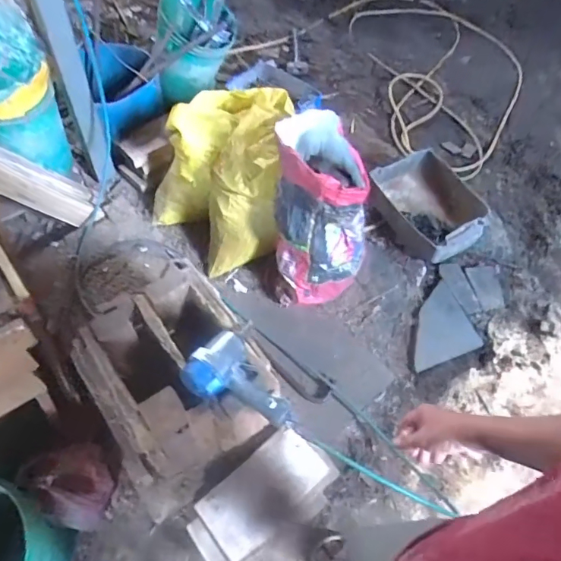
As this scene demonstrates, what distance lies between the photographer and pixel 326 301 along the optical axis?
4.910 feet

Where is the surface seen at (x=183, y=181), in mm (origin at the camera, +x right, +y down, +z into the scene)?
(-330, -335, 1547)

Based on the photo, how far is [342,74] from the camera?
2.072 meters

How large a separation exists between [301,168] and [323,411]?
27.44 inches

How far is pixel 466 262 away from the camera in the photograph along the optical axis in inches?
65.51

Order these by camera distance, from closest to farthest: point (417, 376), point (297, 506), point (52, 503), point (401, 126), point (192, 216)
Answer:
point (52, 503) < point (297, 506) < point (417, 376) < point (192, 216) < point (401, 126)

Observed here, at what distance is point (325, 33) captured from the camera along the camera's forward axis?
7.584 feet

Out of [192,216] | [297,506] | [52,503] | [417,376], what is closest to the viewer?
[52,503]

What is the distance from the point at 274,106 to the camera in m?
1.442

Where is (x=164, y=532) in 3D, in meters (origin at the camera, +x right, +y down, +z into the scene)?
(-0.297, 0.645, 1.165)

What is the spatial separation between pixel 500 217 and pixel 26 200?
168.1 centimetres

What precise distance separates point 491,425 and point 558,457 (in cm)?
8.3

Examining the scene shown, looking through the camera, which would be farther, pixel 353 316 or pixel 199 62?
pixel 199 62

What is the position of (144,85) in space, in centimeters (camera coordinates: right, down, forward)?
(-48.3, -69.3, 162.3)

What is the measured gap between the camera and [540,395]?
4.718ft

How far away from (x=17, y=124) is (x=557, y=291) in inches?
75.73

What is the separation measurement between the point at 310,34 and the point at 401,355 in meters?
1.759

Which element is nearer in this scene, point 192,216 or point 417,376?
point 417,376

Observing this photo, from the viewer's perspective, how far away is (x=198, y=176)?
1.478 metres

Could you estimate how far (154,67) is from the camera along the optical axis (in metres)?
1.627

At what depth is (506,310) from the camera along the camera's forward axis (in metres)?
1.598

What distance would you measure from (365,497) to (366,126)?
150.9 centimetres

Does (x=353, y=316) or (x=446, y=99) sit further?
(x=446, y=99)
